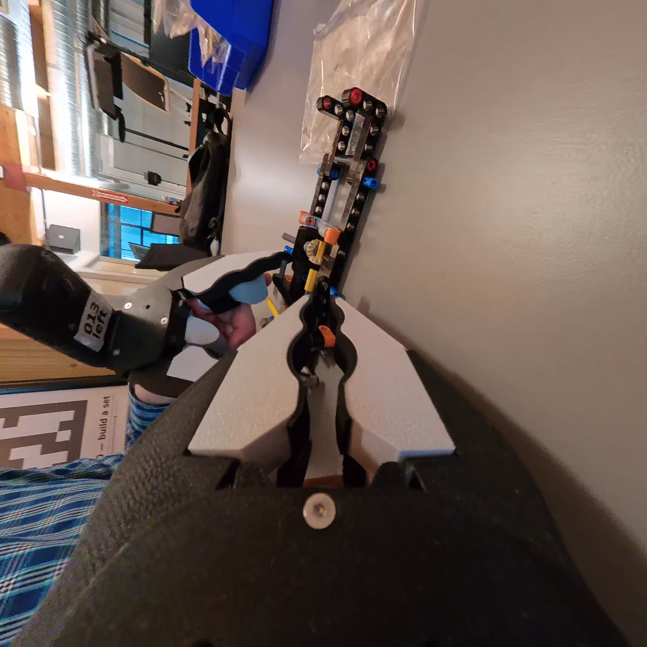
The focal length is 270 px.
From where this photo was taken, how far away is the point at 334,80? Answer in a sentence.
The distance from the camera to the point at 334,80 is 197 mm.
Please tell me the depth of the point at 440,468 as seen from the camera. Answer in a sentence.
The photo places the point at 440,468 at a depth of 60 mm.
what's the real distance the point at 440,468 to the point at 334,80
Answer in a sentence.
distance from the point at 440,468 to the point at 334,80 is roughly 251 mm
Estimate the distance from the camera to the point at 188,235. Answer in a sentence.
Looking through the camera, the point at 188,235 is about 805 mm away.
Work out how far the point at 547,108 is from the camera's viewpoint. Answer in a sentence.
From where the picture was taken, the point at 547,108 is about 78 mm away.
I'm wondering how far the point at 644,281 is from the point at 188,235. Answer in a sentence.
The estimated distance from the point at 644,281 to the point at 188,235 is 917 mm.
